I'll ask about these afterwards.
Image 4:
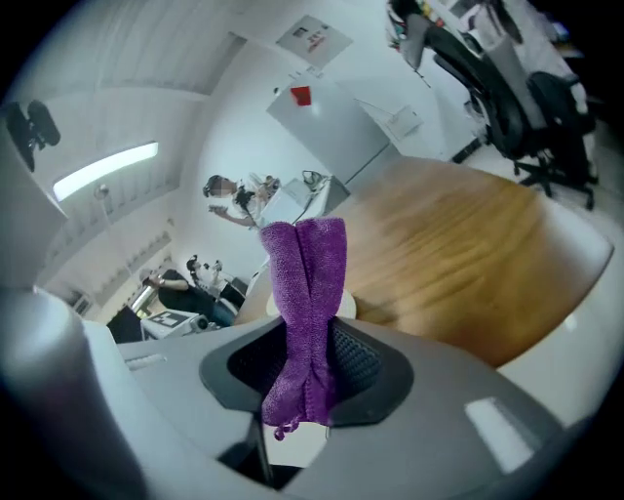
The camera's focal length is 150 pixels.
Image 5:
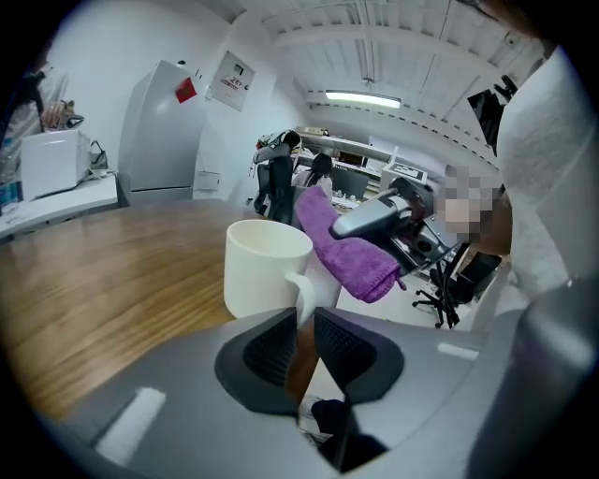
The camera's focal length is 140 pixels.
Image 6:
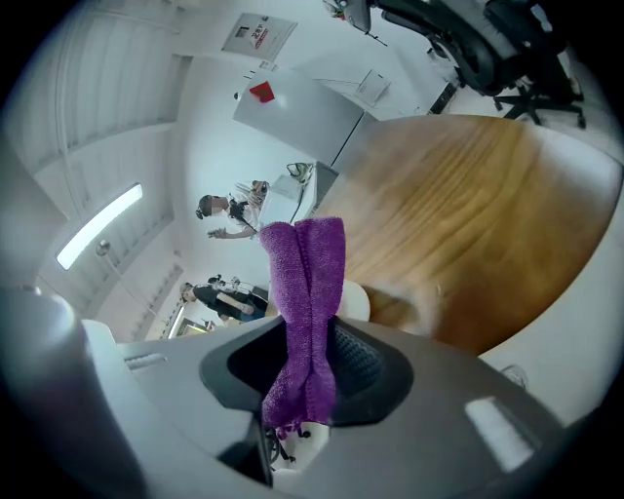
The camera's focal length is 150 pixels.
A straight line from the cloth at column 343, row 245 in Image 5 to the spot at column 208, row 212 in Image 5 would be 43.9 centimeters long.
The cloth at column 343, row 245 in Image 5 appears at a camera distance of 14.1 centimeters.
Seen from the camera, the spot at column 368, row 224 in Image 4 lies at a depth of 32.6 centimeters.
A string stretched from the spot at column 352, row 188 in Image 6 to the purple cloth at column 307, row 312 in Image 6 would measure 37.6 centimeters.
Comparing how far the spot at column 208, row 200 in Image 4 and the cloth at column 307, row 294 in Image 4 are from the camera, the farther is the spot at column 208, row 200 in Image 4.
